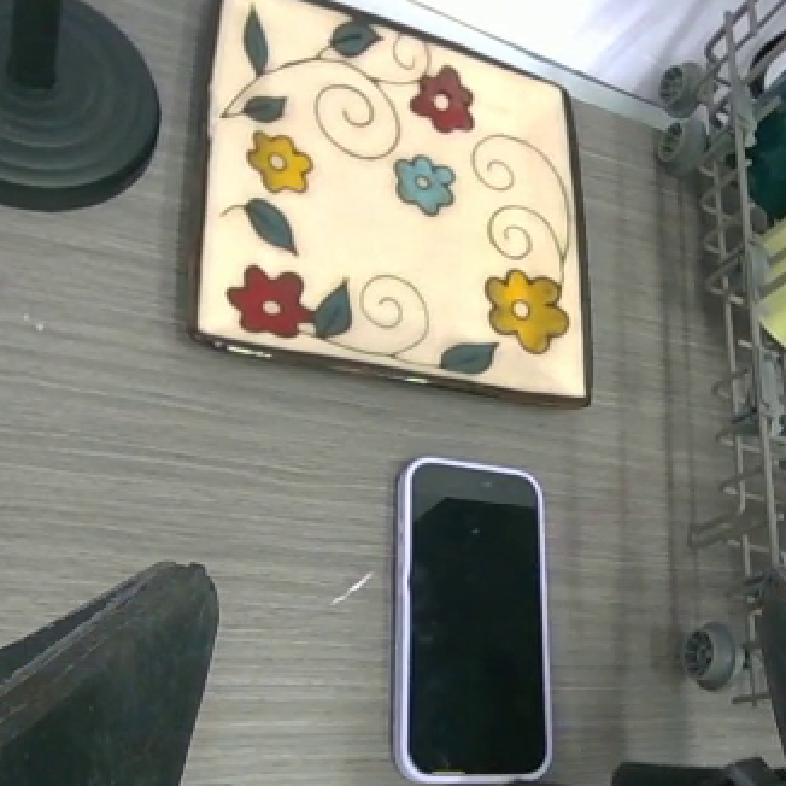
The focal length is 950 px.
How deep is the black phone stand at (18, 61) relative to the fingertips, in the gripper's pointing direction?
Approximately 30.5 centimetres
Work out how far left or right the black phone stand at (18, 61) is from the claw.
20.0 centimetres to the left
